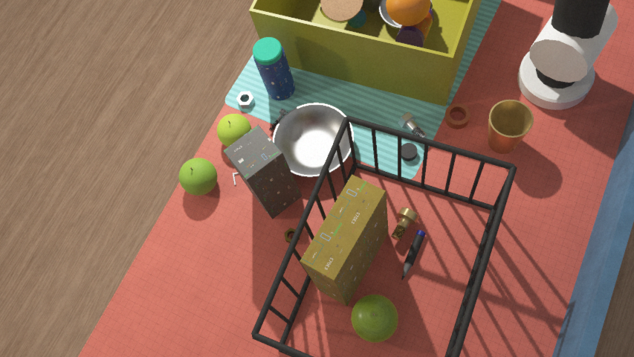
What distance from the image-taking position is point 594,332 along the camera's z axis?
0.781m

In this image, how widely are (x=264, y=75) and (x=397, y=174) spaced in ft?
1.066

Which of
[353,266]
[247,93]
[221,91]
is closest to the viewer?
[353,266]

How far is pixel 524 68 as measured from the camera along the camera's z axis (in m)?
1.095

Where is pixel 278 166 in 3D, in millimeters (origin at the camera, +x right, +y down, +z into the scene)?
(-65, -21, 933)

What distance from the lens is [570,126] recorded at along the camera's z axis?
1.073m

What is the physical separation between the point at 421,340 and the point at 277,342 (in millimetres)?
292

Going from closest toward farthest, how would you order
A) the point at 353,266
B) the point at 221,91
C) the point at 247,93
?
the point at 353,266
the point at 247,93
the point at 221,91

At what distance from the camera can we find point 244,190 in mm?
1115

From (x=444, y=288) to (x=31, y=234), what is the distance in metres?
1.728

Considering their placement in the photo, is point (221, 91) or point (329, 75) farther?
point (221, 91)

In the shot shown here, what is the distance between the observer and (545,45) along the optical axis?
961 mm

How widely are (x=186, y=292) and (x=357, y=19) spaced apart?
66.4 centimetres

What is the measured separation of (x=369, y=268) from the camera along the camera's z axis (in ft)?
3.344

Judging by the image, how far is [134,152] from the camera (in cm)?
218.7

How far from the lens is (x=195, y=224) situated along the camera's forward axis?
1101 mm

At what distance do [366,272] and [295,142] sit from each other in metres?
0.305

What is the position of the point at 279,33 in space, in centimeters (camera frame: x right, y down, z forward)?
(-7.6, -28.9, 110.8)

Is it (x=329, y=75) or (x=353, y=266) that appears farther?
(x=329, y=75)

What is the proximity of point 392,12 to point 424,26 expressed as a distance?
8.6 cm

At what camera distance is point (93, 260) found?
203.4cm

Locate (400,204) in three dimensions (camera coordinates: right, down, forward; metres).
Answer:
(0.161, 0.049, 1.059)
